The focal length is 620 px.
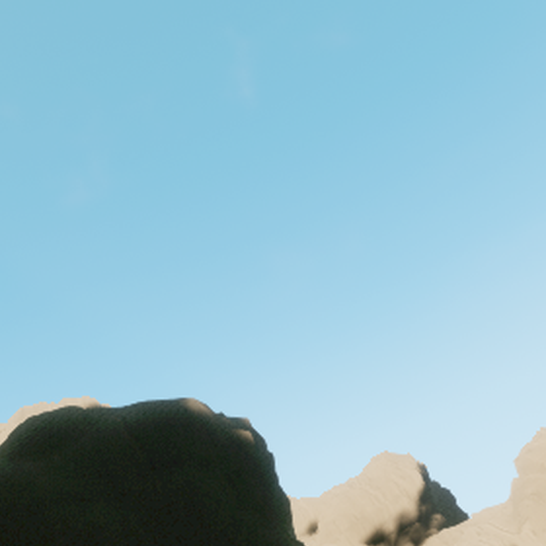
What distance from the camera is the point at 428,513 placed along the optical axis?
87049mm

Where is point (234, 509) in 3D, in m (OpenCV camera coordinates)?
(-1.37, 6.61, 20.28)

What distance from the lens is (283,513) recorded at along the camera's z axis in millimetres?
23545

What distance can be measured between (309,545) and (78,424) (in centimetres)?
3383

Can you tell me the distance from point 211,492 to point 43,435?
8.94 metres

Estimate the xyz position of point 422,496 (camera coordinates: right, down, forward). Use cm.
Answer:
(1734, 2600, 8848)

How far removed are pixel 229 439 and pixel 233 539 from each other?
501 centimetres

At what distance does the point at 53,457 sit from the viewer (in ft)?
76.6

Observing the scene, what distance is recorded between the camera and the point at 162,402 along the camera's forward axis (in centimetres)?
2416

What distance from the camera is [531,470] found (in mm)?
76550

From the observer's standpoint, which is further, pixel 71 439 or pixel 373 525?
pixel 373 525

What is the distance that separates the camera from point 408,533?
84.0 metres

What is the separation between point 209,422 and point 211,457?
5.61 ft

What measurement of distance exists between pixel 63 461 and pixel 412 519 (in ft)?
229

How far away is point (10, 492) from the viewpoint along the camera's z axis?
821 inches

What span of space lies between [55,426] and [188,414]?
6259mm

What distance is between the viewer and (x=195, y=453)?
22468 mm

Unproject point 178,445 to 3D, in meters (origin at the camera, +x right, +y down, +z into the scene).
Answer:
(-3.35, 5.36, 22.00)

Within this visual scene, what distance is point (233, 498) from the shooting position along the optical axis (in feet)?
69.9
